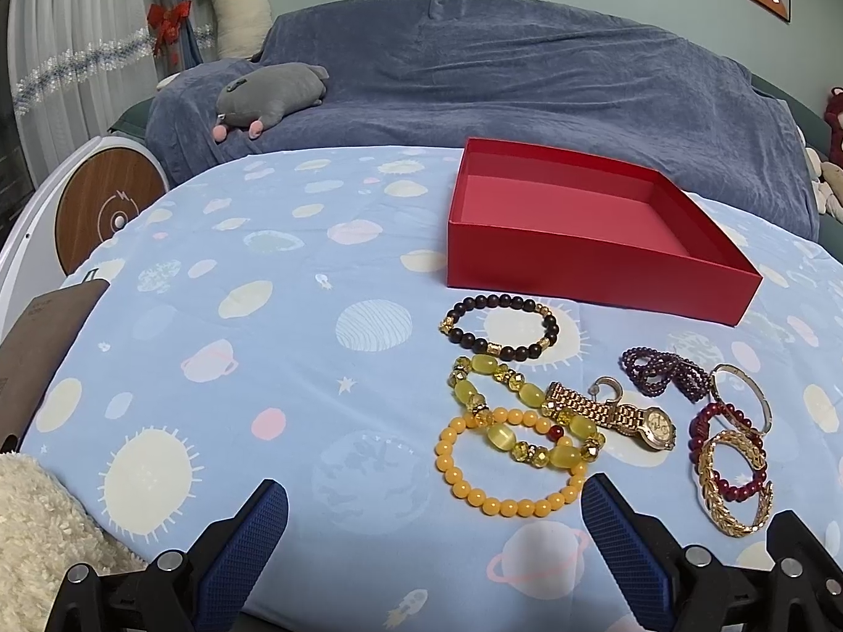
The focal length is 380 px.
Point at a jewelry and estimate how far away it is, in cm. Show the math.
Position in the image: (463, 338)
Opposite edges: (449, 311), (556, 341)
Apparent size = sqrt((556 - 449)^2 + (341 - 311)^2) = 111 px
Actual size: about 6.6 cm
Depth = focal length * actual size / apparent size = 380 * 6.6 / 111 = 22.6 cm
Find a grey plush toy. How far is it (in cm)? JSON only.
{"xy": [264, 95], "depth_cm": 83.5}
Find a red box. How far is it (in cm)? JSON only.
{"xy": [539, 221], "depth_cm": 32.4}
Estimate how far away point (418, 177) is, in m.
0.405
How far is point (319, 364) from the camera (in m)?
0.203
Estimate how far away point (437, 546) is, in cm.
13.8
